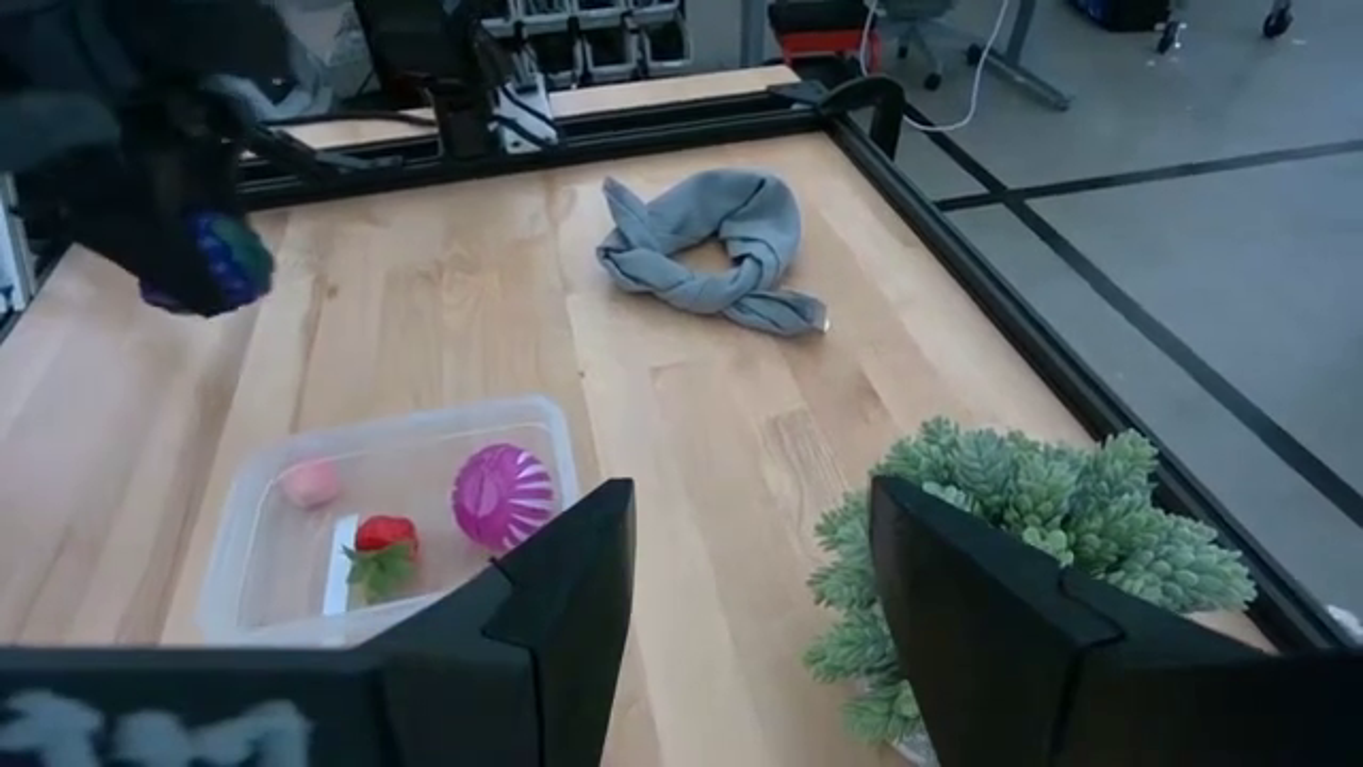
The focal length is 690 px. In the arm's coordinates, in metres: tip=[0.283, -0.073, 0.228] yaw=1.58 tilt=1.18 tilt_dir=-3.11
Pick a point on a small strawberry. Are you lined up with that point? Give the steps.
Small strawberry: at (380, 555)
Where the gripper would land if lowered vertically: below the image
Error right in the image: about -0.173 m
Error up in the image: about 0.127 m
Image right, in the arm's axes = (cos(yaw), sin(yaw)) = (cos(1.58), sin(1.58)) = (-0.009, 1.000)
Image up, in the arm's axes = (-sin(yaw), cos(yaw)) = (-1.000, -0.009)
Move = error right * image right + error up * image up = -0.173 * (-0.009, 1.000) + 0.127 * (-1.000, -0.009) = (-0.125, -0.174) m
New position = tip + move = (0.283, -0.073) + (-0.125, -0.174) = (0.158, -0.247) m
Length of the move = sqrt((-0.125)^2 + (-0.174)^2) = 0.214 m
Lined up (within 0.02 m)? 0.214 >= 0.02, so no
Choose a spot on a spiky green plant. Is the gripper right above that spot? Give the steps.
Spiky green plant: at (1061, 493)
Where the gripper would land if lowered vertically: below the image
Error right in the image: about 0.113 m
Error up in the image: about 0.079 m
Image right, in the arm's axes = (cos(yaw), sin(yaw)) = (cos(1.58), sin(1.58)) = (-0.009, 1.000)
Image up, in the arm's axes = (-sin(yaw), cos(yaw)) = (-1.000, -0.009)
Move = error right * image right + error up * image up = 0.113 * (-0.009, 1.000) + 0.079 * (-1.000, -0.009) = (-0.080, 0.112) m
New position = tip + move = (0.283, -0.073) + (-0.080, 0.112) = (0.203, 0.039) m
Length of the move = sqrt((-0.080)^2 + 0.112^2) = 0.138 m
Lined up (within 0.02 m)? 0.138 >= 0.02, so no
